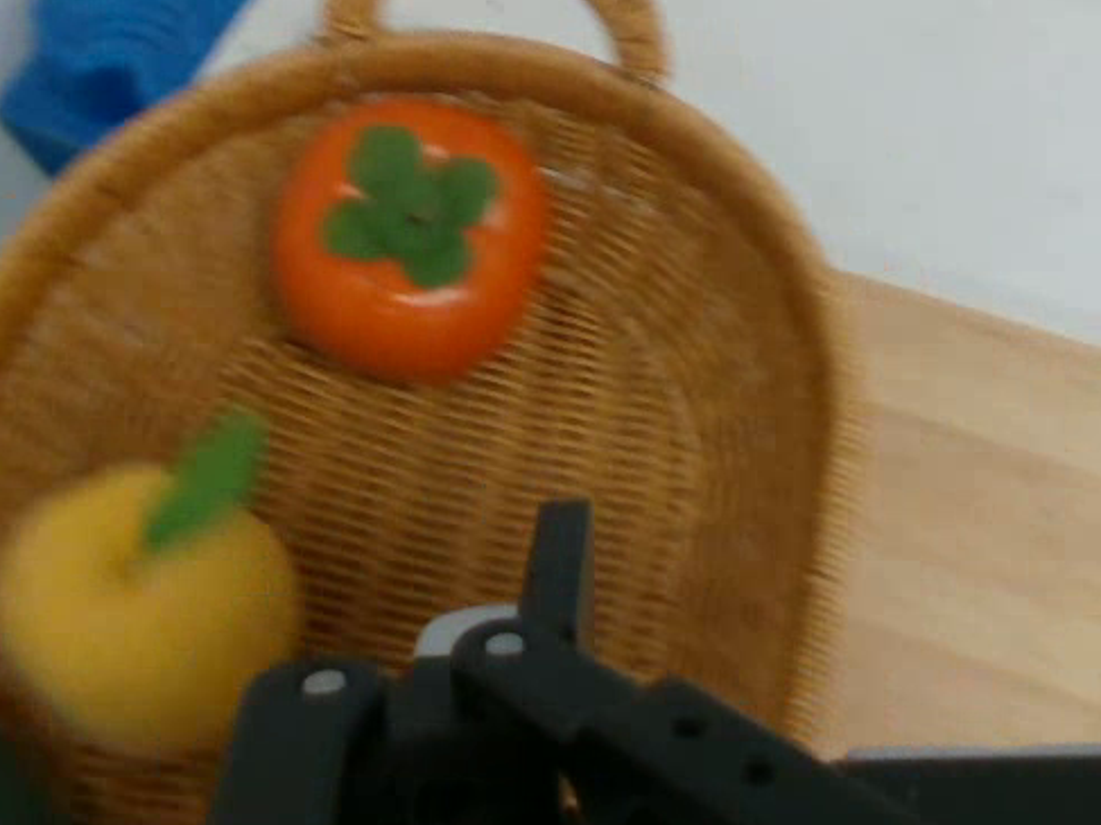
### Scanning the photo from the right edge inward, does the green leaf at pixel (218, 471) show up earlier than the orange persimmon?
no

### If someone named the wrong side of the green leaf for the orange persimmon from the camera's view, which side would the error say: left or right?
left

